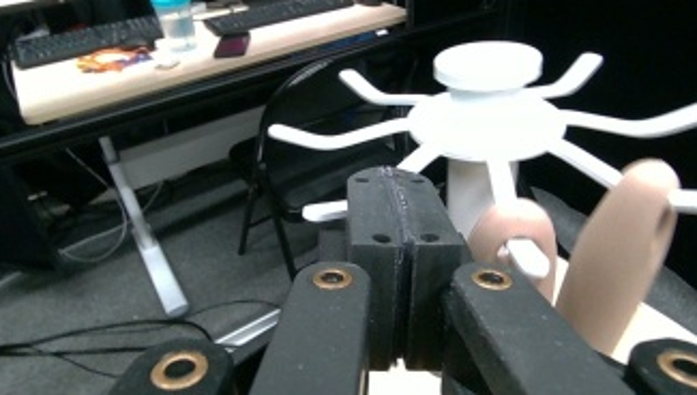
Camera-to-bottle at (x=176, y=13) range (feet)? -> 3.8
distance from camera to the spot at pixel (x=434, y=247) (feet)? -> 0.3
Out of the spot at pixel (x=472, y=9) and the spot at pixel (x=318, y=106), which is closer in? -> spot at pixel (x=318, y=106)
